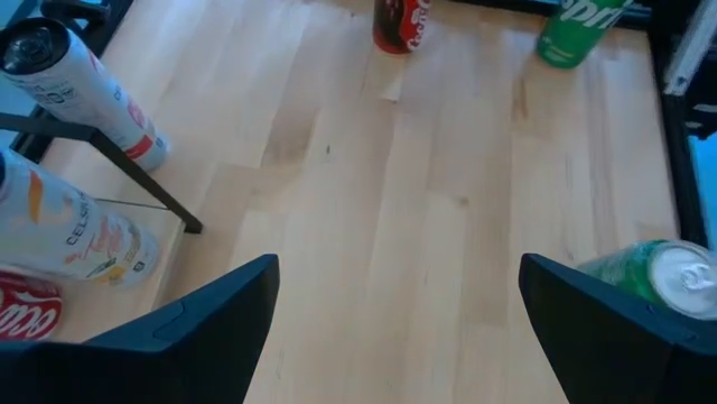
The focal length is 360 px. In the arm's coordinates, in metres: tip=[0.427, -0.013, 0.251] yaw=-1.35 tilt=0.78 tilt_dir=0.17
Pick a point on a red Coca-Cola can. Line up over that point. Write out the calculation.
Red Coca-Cola can: pixel (30, 301)
Where the gripper would land: (361, 339)
Offset right in the picture ~ -0.248 m
Offset up in the picture ~ 0.020 m
Picture right, in the arm's axes = (cos(yaw), sin(yaw)) = (cos(-1.35), sin(-1.35)) = (0.219, -0.976)
Picture up, in the arm's axes = (-sin(yaw), cos(yaw)) = (0.976, 0.219)
Move = offset right * picture right + offset up * picture up = -0.248 * (0.219, -0.976) + 0.020 * (0.976, 0.219) = (-0.035, 0.246) m
Target = tip + move = (0.427, -0.013) + (-0.035, 0.246) = (0.392, 0.233) m
Length of the move = sqrt((-0.035)**2 + 0.246**2) = 0.248 m
Lined up before the move (within 0.02 m)? 0.248 >= 0.02, so no
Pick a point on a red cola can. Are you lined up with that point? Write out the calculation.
Red cola can: pixel (397, 34)
Where the gripper would land: (361, 339)
Offset right in the picture ~ 0.043 m
Offset up in the picture ~ 0.343 m
Picture right, in the arm's axes = (cos(yaw), sin(yaw)) = (cos(-1.35), sin(-1.35)) = (0.219, -0.976)
Picture up, in the arm's axes = (-sin(yaw), cos(yaw)) = (0.976, 0.219)
Move = offset right * picture right + offset up * picture up = 0.043 * (0.219, -0.976) + 0.343 * (0.976, 0.219) = (0.344, 0.033) m
Target = tip + move = (0.427, -0.013) + (0.344, 0.033) = (0.771, 0.020) m
Length of the move = sqrt(0.344**2 + 0.033**2) = 0.346 m
Lined up (within 0.02 m)? 0.346 >= 0.02, so no
